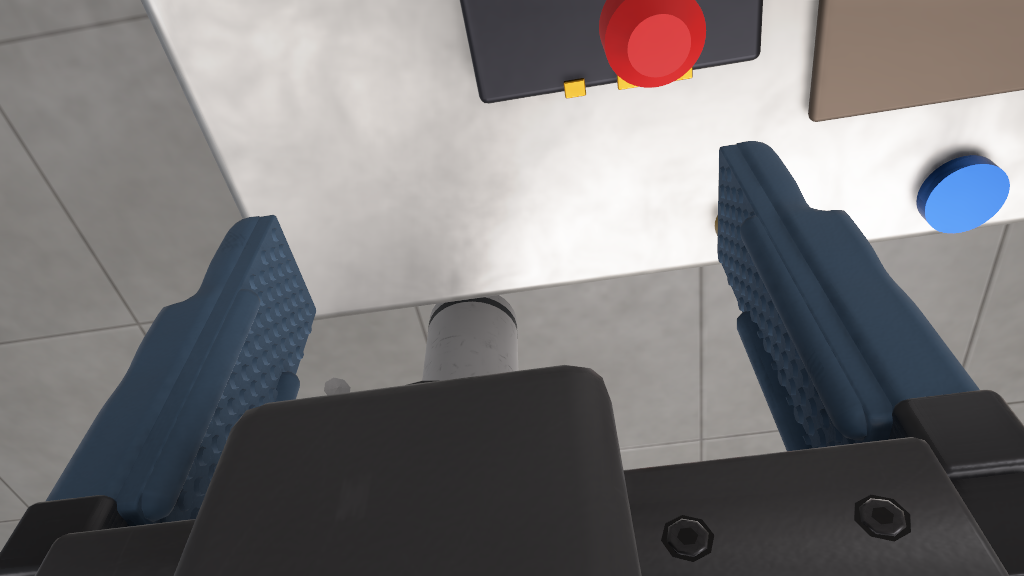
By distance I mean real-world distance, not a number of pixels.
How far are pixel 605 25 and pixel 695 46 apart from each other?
3.3 centimetres

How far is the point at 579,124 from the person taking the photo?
43.7 cm

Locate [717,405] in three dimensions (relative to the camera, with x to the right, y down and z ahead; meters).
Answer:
(0.495, 0.283, 1.696)

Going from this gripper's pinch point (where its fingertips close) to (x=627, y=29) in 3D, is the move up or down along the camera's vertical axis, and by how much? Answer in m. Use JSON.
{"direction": "up", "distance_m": 0.077}

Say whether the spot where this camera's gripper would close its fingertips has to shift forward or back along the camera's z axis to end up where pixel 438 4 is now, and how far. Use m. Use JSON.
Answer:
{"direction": "forward", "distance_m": 0.234}

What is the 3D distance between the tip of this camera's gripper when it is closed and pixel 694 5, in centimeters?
13.8

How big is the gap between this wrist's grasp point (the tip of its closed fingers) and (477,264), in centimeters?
34.4

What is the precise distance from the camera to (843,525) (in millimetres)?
65

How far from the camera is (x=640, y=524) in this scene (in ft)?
0.224

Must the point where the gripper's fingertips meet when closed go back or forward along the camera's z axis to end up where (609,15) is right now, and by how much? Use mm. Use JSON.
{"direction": "forward", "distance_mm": 92}

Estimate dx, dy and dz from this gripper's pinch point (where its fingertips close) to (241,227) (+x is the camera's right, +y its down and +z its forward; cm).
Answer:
(-5.5, -0.1, -0.9)

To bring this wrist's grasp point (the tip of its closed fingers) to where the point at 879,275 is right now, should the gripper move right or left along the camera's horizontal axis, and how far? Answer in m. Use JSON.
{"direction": "right", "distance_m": 0.057}

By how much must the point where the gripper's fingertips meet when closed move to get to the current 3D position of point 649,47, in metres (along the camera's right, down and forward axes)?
(0.050, -0.072, 0.087)

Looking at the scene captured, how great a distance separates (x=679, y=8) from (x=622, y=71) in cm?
2.8

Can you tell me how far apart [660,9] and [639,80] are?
2.6cm

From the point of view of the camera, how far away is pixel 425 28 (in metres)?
0.400

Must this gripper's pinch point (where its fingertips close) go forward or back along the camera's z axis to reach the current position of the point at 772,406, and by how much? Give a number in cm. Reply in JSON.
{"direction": "back", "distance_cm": 3.8}

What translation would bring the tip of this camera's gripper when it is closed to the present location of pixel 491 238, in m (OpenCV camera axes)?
(-0.012, -0.022, 0.330)

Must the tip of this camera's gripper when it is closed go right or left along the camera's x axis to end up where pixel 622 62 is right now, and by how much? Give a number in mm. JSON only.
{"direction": "right", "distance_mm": 42}

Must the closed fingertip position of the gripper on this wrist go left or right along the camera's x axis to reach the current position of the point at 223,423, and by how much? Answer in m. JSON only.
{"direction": "left", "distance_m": 0.046}
